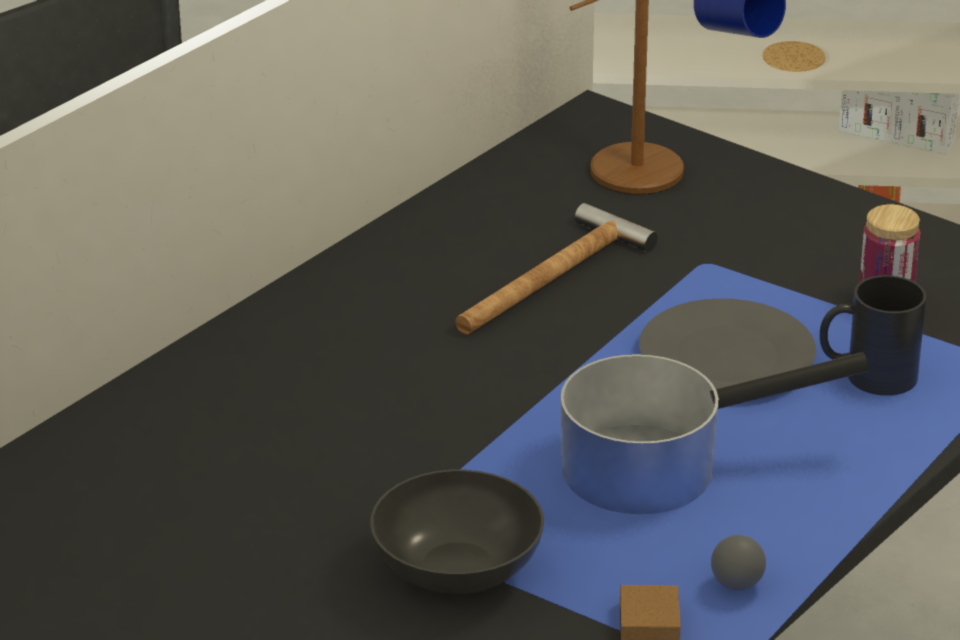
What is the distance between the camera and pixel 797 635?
156.25 inches

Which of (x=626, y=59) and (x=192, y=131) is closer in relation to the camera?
(x=192, y=131)

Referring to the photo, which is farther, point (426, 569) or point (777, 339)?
point (777, 339)

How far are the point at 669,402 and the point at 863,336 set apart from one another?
241mm

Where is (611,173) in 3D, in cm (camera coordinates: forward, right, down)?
(350.9, 17.0, -18.9)

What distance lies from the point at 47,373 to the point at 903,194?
239.7 cm

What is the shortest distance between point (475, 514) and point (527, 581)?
107 millimetres

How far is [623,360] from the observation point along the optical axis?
3.00 metres

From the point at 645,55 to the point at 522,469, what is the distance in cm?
69.8

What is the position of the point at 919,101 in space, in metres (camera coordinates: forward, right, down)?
(4.133, 0.669, -0.333)

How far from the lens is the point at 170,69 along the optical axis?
3.03 metres

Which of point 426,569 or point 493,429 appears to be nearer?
point 426,569

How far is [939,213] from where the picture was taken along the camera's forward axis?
170.33 inches

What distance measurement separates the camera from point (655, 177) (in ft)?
11.48

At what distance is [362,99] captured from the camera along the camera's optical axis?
10.939 feet

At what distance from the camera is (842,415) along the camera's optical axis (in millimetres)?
3067

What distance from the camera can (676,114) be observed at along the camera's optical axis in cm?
427.1
